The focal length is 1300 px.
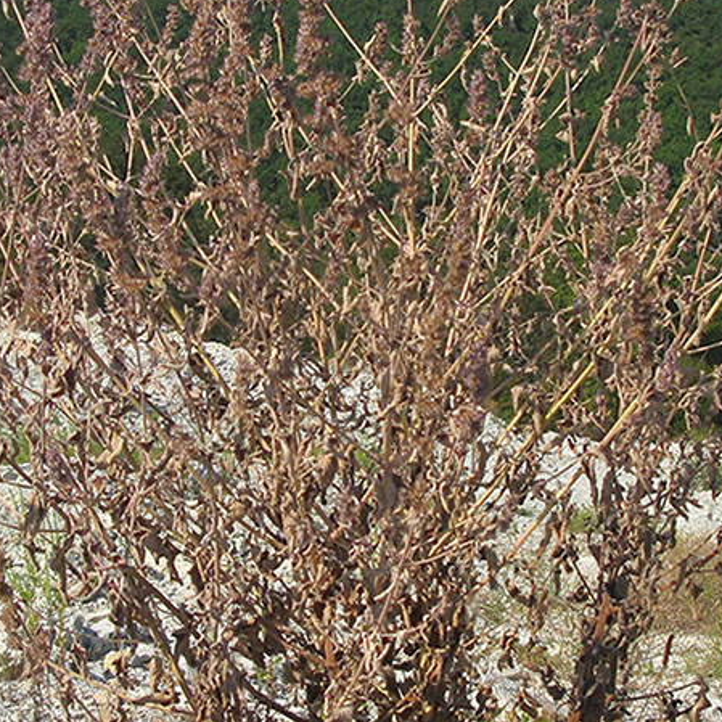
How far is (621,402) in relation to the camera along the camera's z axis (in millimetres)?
2304

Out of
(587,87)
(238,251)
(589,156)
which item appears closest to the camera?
(238,251)

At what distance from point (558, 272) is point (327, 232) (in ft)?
3.16

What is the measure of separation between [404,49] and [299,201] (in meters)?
0.40

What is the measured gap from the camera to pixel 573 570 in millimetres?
2422

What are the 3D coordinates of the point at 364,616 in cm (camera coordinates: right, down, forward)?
(1, 40, 205)

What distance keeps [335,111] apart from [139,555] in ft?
2.63

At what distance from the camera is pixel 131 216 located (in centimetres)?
206

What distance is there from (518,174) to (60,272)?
0.99 metres

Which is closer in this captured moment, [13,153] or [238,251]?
[238,251]

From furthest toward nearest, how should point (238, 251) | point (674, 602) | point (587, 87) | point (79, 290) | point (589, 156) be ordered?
1. point (674, 602)
2. point (587, 87)
3. point (589, 156)
4. point (79, 290)
5. point (238, 251)

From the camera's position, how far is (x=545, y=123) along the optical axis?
3.02m

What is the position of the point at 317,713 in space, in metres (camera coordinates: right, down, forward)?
(-0.08, 0.63, 2.34)

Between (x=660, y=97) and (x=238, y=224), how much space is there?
215 centimetres

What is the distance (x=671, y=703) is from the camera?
2357 mm

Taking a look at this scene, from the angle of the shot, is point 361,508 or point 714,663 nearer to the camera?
point 361,508

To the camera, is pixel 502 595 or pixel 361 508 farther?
pixel 502 595

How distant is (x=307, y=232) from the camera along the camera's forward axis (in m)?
2.50

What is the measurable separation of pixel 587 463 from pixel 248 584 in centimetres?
64

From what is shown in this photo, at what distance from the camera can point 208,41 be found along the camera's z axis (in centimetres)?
215

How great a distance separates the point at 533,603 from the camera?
8.03 feet

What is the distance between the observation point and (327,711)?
2120mm

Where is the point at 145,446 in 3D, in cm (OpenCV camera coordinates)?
(-42, 17, 257)
